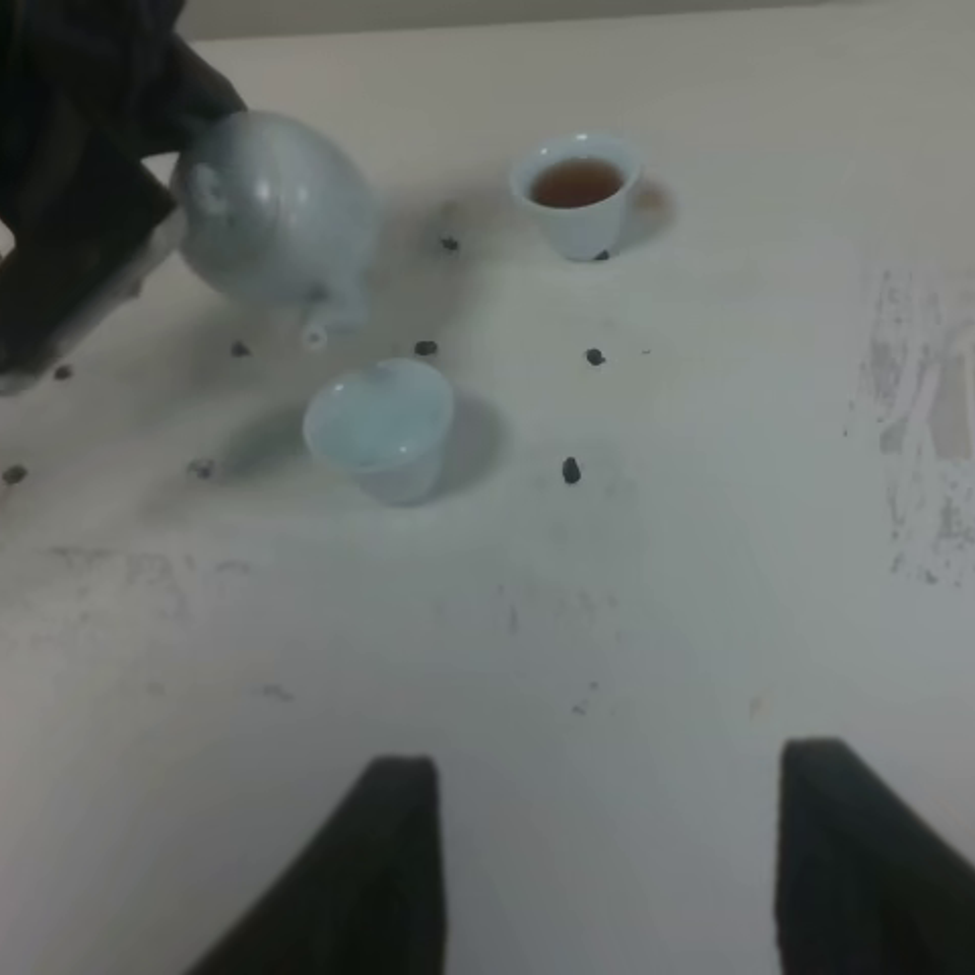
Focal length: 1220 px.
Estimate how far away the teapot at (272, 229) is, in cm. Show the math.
Actual size ≈ 6.4 cm
Endpoints: (242, 301), (315, 131)
Size in pixels = √((315 - 242)² + (301 - 131)²) = 185 px
Depth = focal length · actual size / size in pixels = 1220 · 6.4 / 185 = 42.2 cm
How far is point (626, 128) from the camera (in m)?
0.64
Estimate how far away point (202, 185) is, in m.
0.40
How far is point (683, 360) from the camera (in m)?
0.52
